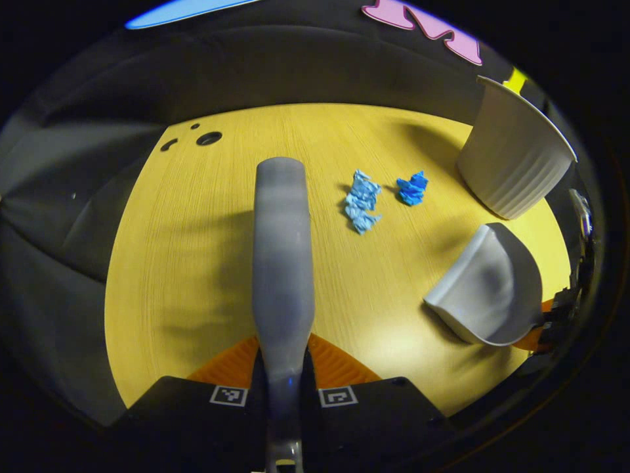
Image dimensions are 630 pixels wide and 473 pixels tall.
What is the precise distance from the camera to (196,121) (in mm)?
374

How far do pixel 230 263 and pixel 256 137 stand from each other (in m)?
0.266

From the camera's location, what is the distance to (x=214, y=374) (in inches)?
2.94

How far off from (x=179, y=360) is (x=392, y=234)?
0.304 m

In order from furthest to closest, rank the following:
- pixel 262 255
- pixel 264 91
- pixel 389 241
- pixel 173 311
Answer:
pixel 264 91, pixel 389 241, pixel 173 311, pixel 262 255

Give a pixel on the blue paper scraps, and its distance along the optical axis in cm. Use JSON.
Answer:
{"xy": [361, 200], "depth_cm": 26.3}

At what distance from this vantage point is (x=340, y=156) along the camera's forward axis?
31.4 centimetres

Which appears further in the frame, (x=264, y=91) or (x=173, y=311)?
(x=264, y=91)

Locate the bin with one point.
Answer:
(512, 158)

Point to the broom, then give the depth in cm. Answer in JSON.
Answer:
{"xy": [281, 263], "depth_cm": 11.1}

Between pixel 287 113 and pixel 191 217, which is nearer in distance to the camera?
pixel 191 217

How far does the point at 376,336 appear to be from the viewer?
0.191m

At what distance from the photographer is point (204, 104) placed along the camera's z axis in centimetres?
34.1

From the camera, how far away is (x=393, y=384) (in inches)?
2.62

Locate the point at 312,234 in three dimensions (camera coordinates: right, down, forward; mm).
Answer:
(-2, -3, 243)

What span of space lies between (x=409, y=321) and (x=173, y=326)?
26.3 centimetres

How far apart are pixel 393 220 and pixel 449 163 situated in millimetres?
240

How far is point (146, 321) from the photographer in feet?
0.559

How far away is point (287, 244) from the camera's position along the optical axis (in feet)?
0.378

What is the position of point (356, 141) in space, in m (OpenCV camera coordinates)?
(0.080, -0.192, 0.339)
